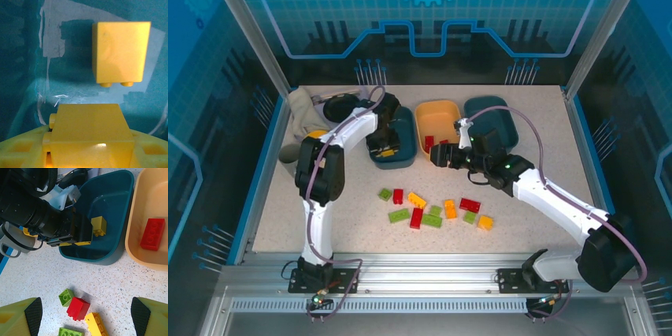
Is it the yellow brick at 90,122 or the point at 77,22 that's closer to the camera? the yellow brick at 90,122
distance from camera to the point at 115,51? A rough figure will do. 8 centimetres
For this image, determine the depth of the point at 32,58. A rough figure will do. 11 centimetres
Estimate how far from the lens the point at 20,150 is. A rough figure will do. 7 centimetres
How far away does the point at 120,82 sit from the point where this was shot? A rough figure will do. 9 centimetres
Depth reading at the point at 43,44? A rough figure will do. 11 centimetres
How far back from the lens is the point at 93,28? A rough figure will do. 10 centimetres
